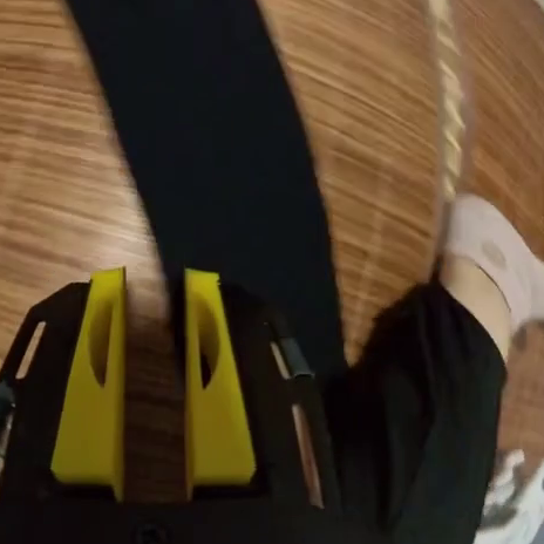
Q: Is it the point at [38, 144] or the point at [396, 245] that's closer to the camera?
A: The point at [38, 144]
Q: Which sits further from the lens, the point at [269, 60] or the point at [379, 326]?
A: The point at [379, 326]
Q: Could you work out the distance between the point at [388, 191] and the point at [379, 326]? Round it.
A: 16 centimetres
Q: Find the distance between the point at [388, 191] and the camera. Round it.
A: 39 centimetres
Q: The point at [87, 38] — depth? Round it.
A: 26 centimetres
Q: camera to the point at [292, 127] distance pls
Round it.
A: 34 centimetres
